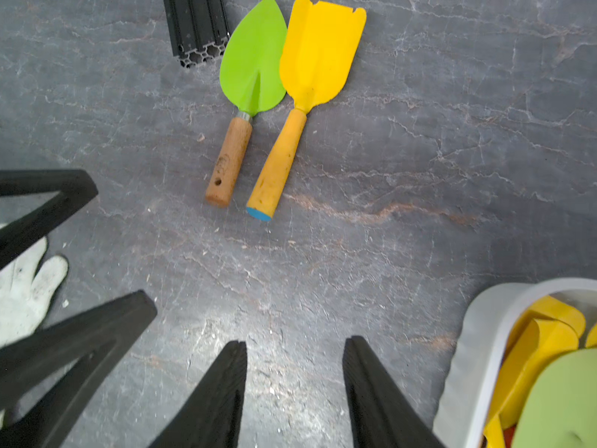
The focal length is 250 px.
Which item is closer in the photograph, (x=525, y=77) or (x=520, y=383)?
(x=520, y=383)

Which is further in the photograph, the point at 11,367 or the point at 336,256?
the point at 336,256

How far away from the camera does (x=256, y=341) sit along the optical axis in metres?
0.240

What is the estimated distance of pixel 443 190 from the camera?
0.229 meters

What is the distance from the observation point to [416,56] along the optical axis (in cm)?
24.1

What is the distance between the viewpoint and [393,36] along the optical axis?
0.805ft

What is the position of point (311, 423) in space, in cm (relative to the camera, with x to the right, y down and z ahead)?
(1.2, 16.5, 22.8)

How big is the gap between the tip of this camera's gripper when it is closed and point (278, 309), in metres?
0.147

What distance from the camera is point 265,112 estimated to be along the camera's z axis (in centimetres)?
25.7

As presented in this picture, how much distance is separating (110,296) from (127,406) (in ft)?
0.337

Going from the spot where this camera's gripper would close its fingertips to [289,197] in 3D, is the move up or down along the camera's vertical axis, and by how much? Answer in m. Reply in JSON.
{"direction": "up", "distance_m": 0.073}

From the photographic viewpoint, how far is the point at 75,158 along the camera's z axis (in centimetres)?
28.3

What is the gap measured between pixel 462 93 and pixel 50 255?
45.5 centimetres

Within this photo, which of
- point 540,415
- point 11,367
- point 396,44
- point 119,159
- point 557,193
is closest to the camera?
point 11,367

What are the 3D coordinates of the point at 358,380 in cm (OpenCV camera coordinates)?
(2.0, 4.7, 8.3)

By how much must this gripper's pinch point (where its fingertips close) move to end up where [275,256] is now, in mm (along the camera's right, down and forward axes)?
(-22, -19, 147)

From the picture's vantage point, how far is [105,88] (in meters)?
0.285

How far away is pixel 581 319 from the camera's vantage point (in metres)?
0.185

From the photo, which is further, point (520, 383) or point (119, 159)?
point (119, 159)

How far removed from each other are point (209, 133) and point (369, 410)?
0.262 metres

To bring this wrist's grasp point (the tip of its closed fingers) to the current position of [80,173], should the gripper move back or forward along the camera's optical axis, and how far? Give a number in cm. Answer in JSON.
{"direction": "forward", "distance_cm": 4.5}

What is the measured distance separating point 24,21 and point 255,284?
0.437 meters

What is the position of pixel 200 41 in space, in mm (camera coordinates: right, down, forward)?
(-102, -177, 254)

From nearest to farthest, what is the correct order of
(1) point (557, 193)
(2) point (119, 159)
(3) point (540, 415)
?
(3) point (540, 415)
(1) point (557, 193)
(2) point (119, 159)

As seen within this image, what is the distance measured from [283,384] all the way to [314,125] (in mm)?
232

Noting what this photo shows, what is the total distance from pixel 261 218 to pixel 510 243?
21.7 cm

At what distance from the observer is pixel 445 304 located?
221 mm
